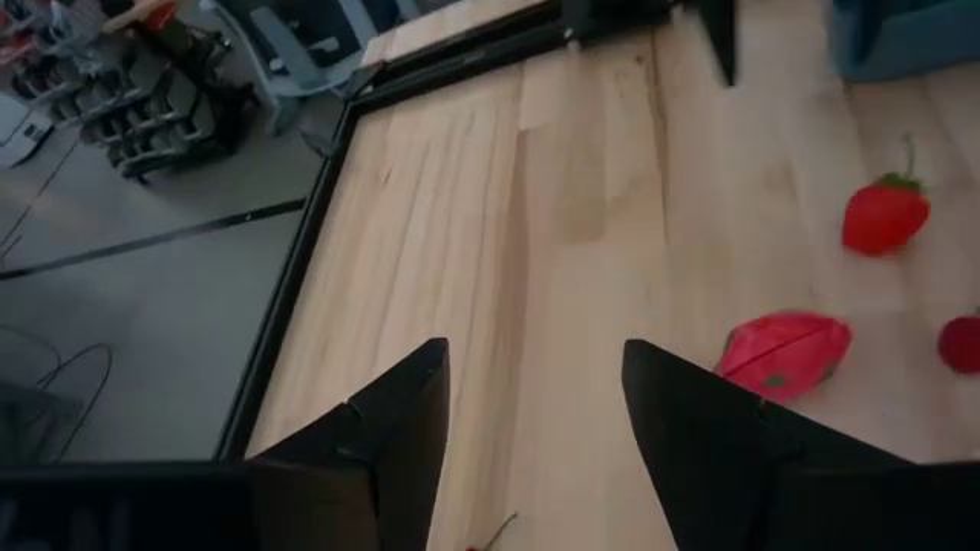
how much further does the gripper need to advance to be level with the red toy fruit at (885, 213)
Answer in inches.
Approx. 7.6 in.
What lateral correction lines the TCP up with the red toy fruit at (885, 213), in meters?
0.223 m right.
